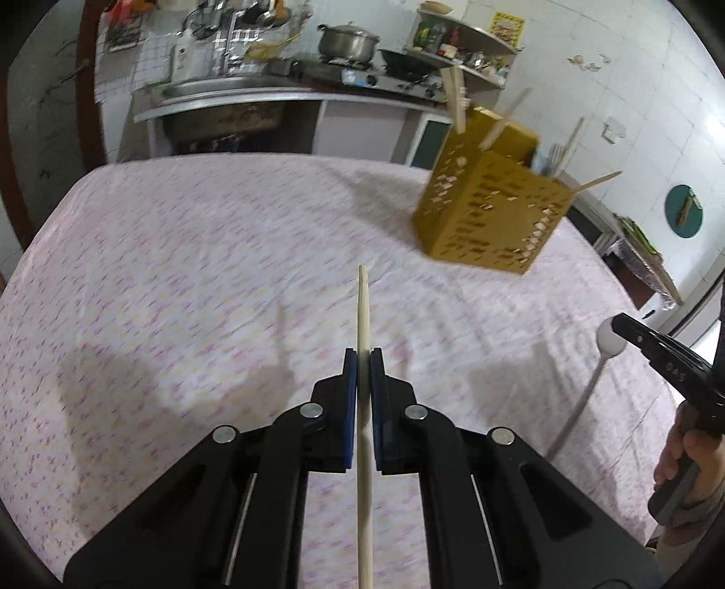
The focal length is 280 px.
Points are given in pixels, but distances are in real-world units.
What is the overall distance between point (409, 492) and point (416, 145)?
57.58 inches

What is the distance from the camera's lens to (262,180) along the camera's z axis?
0.31 meters

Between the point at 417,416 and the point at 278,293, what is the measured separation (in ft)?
0.53

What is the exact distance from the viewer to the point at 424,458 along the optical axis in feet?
0.20

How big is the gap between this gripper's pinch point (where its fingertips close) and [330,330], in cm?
7.2

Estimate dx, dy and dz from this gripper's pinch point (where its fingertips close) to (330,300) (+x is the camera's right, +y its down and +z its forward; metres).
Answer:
(-0.025, -0.026, 0.087)

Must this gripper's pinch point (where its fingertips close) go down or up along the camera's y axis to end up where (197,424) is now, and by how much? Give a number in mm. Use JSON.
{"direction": "down", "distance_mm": 44}

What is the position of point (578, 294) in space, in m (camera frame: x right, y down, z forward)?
(0.334, 0.008, 0.338)

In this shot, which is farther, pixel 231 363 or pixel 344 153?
pixel 344 153

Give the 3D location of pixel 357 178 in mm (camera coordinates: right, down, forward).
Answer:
(-6, -151, 364)

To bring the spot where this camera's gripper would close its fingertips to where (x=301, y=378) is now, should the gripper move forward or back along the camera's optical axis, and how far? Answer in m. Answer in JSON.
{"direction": "forward", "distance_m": 0.038}

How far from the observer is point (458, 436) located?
6.4cm

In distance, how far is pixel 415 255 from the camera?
28.3 centimetres

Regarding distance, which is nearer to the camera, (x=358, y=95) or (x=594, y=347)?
(x=594, y=347)

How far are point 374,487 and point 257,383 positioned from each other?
95 mm

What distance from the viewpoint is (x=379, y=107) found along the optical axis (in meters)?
1.03

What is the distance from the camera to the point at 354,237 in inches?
10.82

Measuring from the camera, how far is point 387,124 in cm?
113.6

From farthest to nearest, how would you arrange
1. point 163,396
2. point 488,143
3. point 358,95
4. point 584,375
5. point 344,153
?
1. point 344,153
2. point 358,95
3. point 584,375
4. point 488,143
5. point 163,396

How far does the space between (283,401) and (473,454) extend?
0.404 ft

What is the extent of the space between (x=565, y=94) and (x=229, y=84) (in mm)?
1929

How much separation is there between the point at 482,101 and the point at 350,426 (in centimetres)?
224.7

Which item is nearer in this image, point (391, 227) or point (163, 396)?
point (163, 396)

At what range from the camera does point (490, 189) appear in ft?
0.76

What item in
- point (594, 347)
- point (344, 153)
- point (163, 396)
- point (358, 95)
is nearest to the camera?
point (163, 396)

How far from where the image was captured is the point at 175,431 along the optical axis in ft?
0.39

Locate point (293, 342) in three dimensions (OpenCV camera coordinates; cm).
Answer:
(-4.7, 3.7, 18.5)
